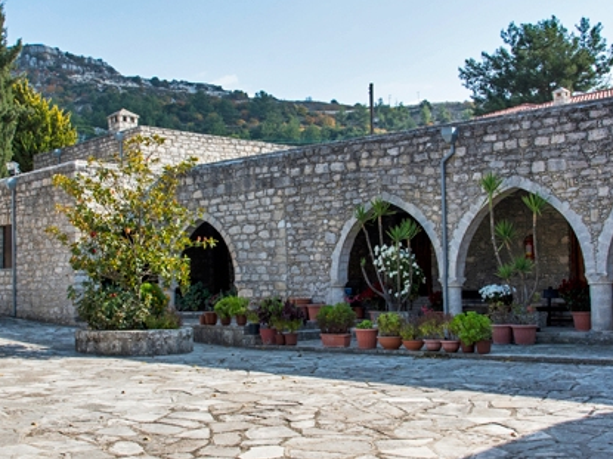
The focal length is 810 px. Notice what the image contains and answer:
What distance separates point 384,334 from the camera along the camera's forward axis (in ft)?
34.5

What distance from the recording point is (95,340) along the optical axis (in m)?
10.1

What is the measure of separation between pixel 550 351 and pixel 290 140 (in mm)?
35590

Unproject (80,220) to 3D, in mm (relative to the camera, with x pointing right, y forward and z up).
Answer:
(-2952, 10444, 116)

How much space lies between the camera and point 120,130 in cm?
2157

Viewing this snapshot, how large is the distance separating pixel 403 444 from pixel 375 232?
1116 cm

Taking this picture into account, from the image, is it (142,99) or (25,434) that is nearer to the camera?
(25,434)

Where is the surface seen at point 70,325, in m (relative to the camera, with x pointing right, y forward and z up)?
(-4.42, 14.95, -1.79)

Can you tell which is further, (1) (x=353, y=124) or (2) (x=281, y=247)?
(1) (x=353, y=124)

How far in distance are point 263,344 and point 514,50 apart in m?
24.2

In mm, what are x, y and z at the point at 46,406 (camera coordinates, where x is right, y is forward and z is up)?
(-1944, 5983, -1325)

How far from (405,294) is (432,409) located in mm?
6962

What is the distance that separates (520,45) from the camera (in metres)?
32.4

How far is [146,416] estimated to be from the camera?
5525 millimetres

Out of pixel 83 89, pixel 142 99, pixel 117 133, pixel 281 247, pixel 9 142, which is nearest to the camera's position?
pixel 281 247

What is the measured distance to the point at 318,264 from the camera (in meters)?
13.9

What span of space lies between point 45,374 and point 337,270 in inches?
259

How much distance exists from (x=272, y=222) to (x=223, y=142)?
573 centimetres

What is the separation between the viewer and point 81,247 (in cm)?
1069

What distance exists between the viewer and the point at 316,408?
19.2 feet

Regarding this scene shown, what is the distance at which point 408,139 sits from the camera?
12780 millimetres

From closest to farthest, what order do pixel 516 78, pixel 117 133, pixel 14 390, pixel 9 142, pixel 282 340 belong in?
pixel 14 390, pixel 282 340, pixel 117 133, pixel 9 142, pixel 516 78

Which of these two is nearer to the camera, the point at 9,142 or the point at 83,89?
the point at 9,142
